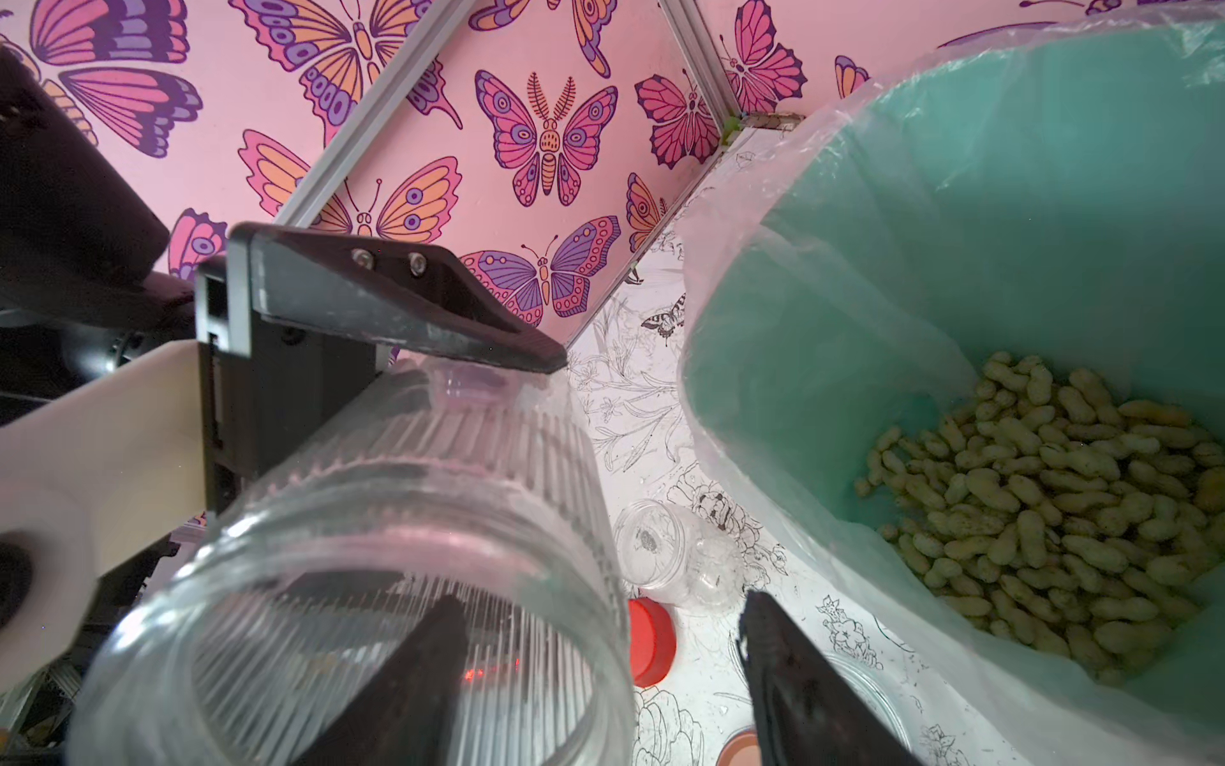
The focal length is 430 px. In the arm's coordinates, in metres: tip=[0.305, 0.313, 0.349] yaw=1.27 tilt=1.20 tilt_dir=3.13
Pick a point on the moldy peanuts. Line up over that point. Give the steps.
Moldy peanuts: at (1048, 503)
Spot straight below the gripper: (877, 697)
Gap right in the image ≈ 0.135 m
Gap up in the image ≈ 0.091 m
Image right, in the arm's axes = (cos(yaw), sin(yaw)) = (cos(1.27), sin(1.27)) = (0.296, 0.955)
Image up, in the arm's axes = (-sin(yaw), cos(yaw)) = (-0.955, 0.296)
Move = gap right × image right + gap up × image up = 0.135 × (0.296, 0.955) + 0.091 × (-0.955, 0.296) = (-0.047, 0.156) m
Goal = tip + move = (0.305, 0.313) + (-0.047, 0.156) = (0.258, 0.469) m
Length of the move = √((-0.047)² + 0.156²) = 0.163 m
Already lined up (within 0.02 m)? 0.163 ≥ 0.02, so no
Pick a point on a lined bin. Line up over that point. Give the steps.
Lined bin: at (928, 233)
Spot straight below the gripper: (877, 697)
Gap right in the image ≈ 0.123 m
Gap up in the image ≈ 0.200 m
Image right, in the arm's axes = (cos(yaw), sin(yaw)) = (cos(1.27), sin(1.27)) = (0.296, 0.955)
Image up, in the arm's axes = (-sin(yaw), cos(yaw)) = (-0.955, 0.296)
Move = gap right × image right + gap up × image up = 0.123 × (0.296, 0.955) + 0.200 × (-0.955, 0.296) = (-0.155, 0.177) m
Goal = tip + move = (0.305, 0.313) + (-0.155, 0.177) = (0.150, 0.490) m
Length of the move = √((-0.155)² + 0.177²) = 0.235 m
Already lined up (within 0.02 m)? 0.235 ≥ 0.02, so no
